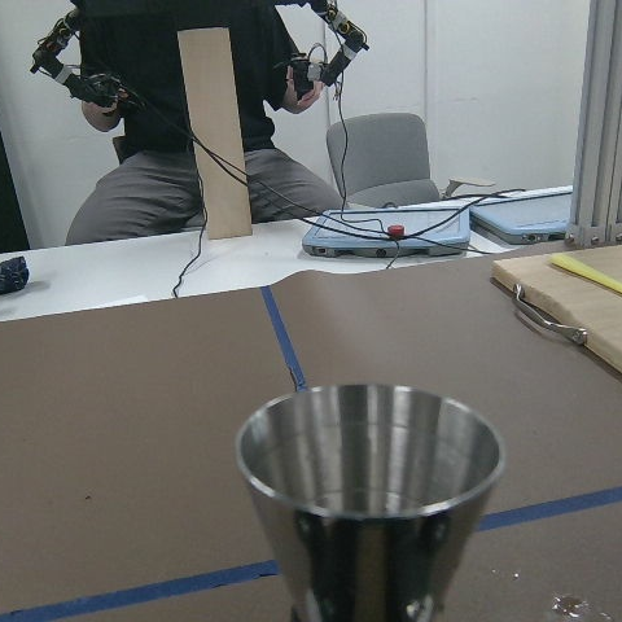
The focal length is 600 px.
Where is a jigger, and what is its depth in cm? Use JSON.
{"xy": [369, 478], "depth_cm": 22.4}
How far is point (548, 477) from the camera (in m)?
0.345
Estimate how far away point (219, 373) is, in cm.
48.8
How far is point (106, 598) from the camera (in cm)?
28.8
